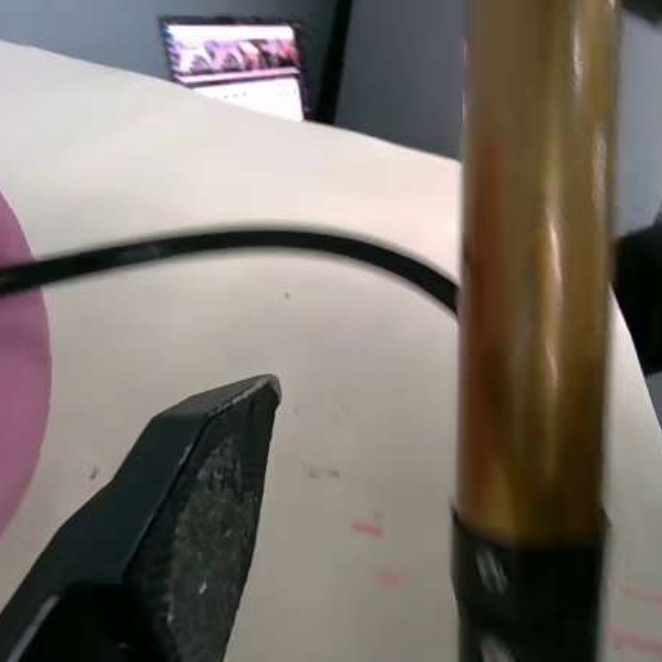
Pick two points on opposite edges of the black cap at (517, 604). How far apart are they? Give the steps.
Actual size ≈ 2.0 cm
Edges: (458, 604), (599, 604)
Apparent size = 599 − 458 = 141 px
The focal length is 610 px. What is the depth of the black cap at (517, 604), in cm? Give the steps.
Distance from the camera = focal length × actual size ÷ apparent size = 610 × 2.0 ÷ 141 = 8.7 cm
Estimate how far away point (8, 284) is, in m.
0.13
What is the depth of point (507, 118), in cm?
8.0
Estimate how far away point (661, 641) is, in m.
0.19
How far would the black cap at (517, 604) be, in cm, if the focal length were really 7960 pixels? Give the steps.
Distance from the camera = focal length × actual size ÷ apparent size = 7960 × 2.0 ÷ 141 = 112.9 cm
